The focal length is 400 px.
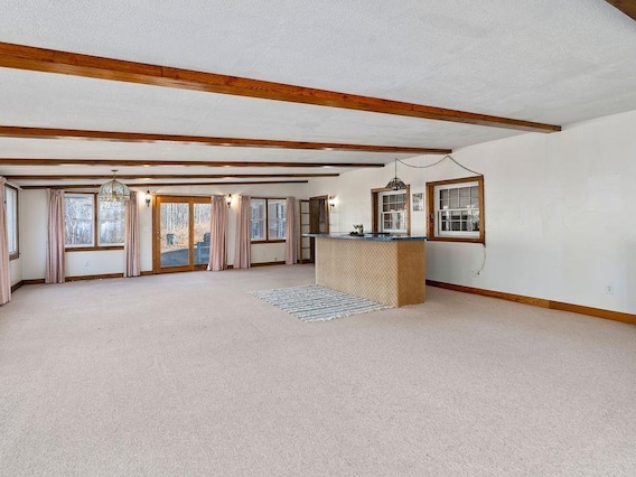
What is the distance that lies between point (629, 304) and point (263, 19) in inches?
204

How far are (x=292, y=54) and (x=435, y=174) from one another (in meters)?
5.34

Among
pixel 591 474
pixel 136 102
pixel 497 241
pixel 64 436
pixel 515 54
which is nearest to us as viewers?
pixel 591 474

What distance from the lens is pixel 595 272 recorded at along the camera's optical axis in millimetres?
5089

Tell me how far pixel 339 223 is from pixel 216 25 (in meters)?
8.35

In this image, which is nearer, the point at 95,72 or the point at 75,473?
the point at 75,473

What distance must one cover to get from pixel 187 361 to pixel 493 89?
3680 millimetres

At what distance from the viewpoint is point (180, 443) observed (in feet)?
7.50

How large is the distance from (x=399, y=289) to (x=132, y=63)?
4.35 meters

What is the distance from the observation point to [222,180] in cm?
988

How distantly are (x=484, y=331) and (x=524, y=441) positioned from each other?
2.31 m

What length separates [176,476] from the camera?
6.53ft

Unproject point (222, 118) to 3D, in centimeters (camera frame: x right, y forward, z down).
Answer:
(-100, 415, -125)

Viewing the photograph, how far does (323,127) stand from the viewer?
479 cm

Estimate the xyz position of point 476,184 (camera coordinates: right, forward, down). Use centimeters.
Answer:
(271, 686, -93)

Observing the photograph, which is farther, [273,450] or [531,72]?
[531,72]

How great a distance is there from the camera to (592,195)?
5.08 meters

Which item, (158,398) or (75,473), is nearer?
(75,473)

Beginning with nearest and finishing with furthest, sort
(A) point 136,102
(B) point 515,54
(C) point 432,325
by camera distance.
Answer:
(B) point 515,54
(A) point 136,102
(C) point 432,325

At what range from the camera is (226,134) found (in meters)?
4.93

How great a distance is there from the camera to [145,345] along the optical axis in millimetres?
4124

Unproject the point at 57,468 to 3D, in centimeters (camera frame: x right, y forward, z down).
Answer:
(-135, 206, 119)

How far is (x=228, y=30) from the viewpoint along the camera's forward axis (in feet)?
7.59
